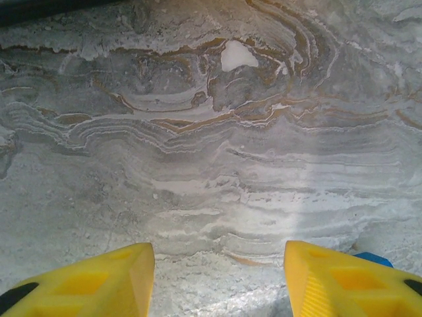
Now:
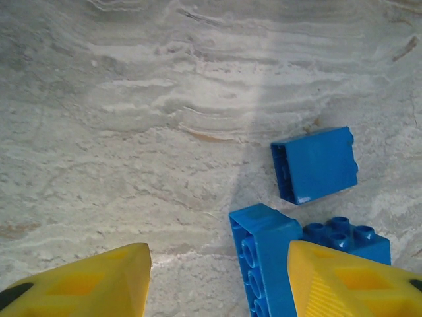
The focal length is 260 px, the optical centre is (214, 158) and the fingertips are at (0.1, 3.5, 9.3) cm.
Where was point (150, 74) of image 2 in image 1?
[200, 204]
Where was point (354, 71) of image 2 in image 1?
[391, 196]
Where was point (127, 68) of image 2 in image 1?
[182, 199]
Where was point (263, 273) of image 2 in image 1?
out of view
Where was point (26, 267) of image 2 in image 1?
out of view
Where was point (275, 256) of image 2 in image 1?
out of view
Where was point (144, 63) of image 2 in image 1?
[196, 195]
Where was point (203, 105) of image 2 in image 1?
[245, 231]
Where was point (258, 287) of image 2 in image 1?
out of view
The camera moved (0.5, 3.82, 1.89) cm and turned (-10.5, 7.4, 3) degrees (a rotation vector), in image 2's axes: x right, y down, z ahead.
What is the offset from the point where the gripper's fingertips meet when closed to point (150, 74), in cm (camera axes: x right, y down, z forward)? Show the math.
Match in image 1: (200, 204)
Lens distortion: small
Corrected for the turn = (200, 204) rotated by (10.5, -7.4, -3) degrees = (168, 158)
Shift in y = 158 − 74 = 84 px
Pixels from centre = 158 − 158 = 0 px
Depth = (focal length × move down − pixels from centre × move ahead) ÷ shift = (260 × 3.82 − 0 × 1.89) ÷ 84 = (993.2 − 0) ÷ 84 = 993.2 ÷ 84 = 11.8 cm
Right of the camera = (x − centre x) × depth ÷ focal length = (150 − 214) × 11.8 ÷ 260 = -2.9 cm
Down from the camera = (y − centre y) × depth ÷ focal length = (74 − 158) × 11.8 ÷ 260 = -3.8 cm
From the fingertips = (right, down, depth) − fingertips = (-2.9, -3.8, 11.8) − (0.1, 3.5, 9.3) = (-3.0, -7.3, 2.5) cm
Between the fingers? no
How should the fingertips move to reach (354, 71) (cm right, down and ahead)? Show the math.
Match in image 1: (391, 196)
Lens distortion: small
Corrected for the turn = (391, 196) rotated by (10.5, -7.4, -3) degrees = (345, 139)
Shift in y = 139 − 71 = 68 px
Pixels from centre = 139 − 158 = -19 px
Depth = (focal length × move down − pixels from centre × move ahead) ÷ shift = (260 × 3.82 − (-19) × 1.89) ÷ 68 = (993.2 − (-35.91)) ÷ 68 = 1029.11 ÷ 68 = 15.1 cm
Right of the camera ≈ 8.3 cm
Down from the camera ≈ -5.1 cm
From the fingertips = (right, down, depth) − fingertips = (8.3, -5.1, 15.1) − (0.1, 3.5, 9.3) = (8.2, -8.6, 5.8) cm
Between the fingers? no
